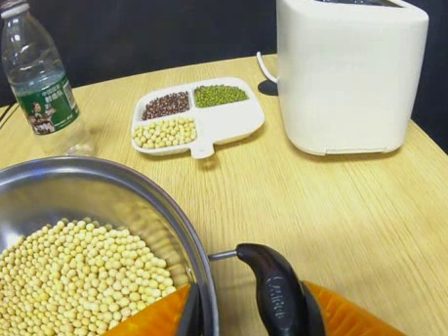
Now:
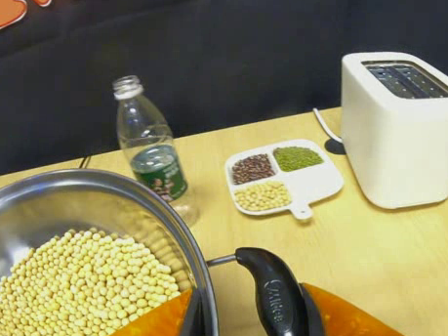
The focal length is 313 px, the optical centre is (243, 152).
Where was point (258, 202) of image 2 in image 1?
[154, 138]
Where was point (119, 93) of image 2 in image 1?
[4, 11]
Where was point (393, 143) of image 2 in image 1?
[314, 59]
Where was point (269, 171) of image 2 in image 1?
[184, 108]
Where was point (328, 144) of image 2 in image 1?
[262, 84]
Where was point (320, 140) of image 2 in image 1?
[254, 80]
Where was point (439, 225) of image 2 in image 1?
[384, 182]
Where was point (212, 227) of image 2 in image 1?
hidden
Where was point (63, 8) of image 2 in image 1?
out of view
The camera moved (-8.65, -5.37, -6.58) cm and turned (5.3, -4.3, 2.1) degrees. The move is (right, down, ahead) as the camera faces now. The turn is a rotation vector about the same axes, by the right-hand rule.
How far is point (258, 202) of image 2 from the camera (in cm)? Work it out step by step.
Match in image 1: (154, 138)
Lens distortion: too large to triangulate
Depth by eye ≈ 39.2 cm
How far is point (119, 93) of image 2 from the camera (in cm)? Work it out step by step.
Match in image 1: (4, 11)
Lens distortion: too large to triangulate
Depth by eye ≈ 30.6 cm
